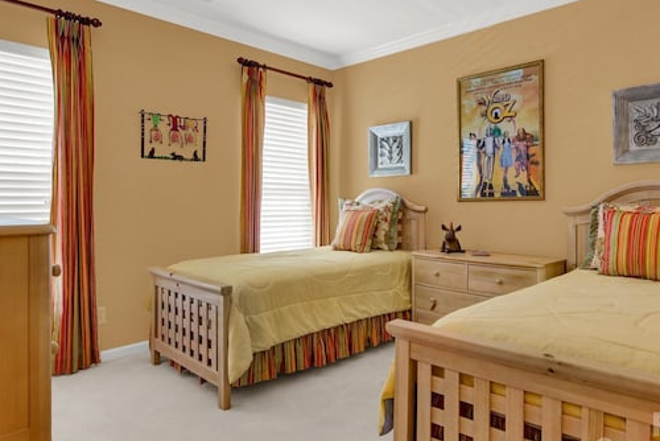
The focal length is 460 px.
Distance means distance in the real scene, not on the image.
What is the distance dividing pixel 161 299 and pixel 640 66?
11.6ft

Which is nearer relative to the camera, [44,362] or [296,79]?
[44,362]

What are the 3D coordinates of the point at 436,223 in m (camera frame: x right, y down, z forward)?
(0.95, 0.03, 4.01)

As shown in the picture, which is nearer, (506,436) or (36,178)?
(506,436)

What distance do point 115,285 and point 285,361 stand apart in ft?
4.79

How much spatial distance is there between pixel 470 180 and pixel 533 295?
189 cm

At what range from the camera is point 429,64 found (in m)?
4.00

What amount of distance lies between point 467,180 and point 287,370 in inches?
81.6

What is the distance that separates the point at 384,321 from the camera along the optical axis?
11.7ft

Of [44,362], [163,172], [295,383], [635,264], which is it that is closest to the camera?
[44,362]

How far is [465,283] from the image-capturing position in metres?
3.20

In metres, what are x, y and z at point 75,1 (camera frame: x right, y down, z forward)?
(-1.74, -1.50, 3.24)

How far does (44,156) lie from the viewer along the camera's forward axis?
3.15m

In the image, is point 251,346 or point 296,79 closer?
point 251,346

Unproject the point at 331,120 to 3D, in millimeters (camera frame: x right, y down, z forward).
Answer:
(29, -1078, 4904)

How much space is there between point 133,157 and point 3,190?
824 mm

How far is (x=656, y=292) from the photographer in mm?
1929

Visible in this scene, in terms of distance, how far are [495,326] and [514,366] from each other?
0.23m

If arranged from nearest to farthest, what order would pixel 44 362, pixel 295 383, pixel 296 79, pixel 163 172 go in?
pixel 44 362, pixel 295 383, pixel 163 172, pixel 296 79

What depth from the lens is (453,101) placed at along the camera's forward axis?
12.6ft

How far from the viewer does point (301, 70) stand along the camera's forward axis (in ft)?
15.1

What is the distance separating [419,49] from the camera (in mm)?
4087

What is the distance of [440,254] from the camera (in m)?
3.44
